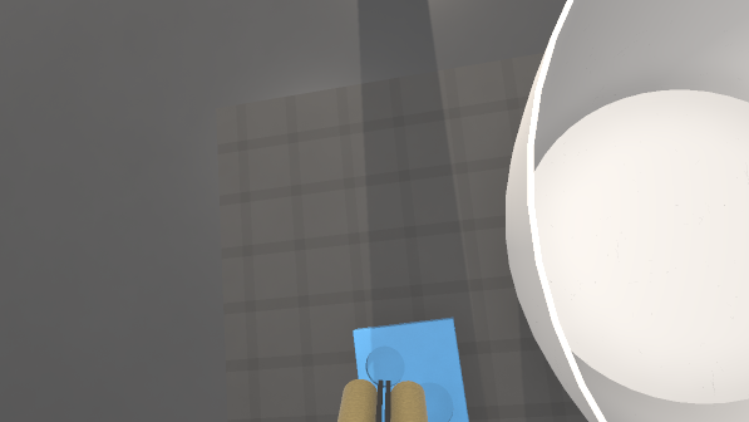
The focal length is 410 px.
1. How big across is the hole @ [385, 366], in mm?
roughly 27 mm
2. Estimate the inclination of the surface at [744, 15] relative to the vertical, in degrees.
roughly 9°
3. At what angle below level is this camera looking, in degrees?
roughly 76°
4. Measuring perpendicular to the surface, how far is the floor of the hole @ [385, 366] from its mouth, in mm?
roughly 4 mm
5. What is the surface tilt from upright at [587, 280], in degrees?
roughly 90°
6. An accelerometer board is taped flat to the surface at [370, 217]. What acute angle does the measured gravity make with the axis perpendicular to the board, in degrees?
roughly 0°
